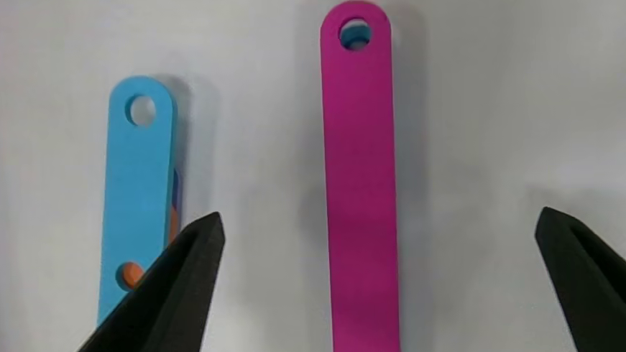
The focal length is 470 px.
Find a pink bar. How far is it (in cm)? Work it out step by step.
Position in the image: (361, 225)
Edges: (328, 228), (396, 225)
Apparent size = √((396 - 328)² + (228 - 225)²) = 68 px
Real size ≈ 1.9 cm
Depth = focal length · real size / apparent size = 470 · 1.9 / 68 = 13.1 cm
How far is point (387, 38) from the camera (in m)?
0.13
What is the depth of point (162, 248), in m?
0.14
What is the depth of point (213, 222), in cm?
12.3
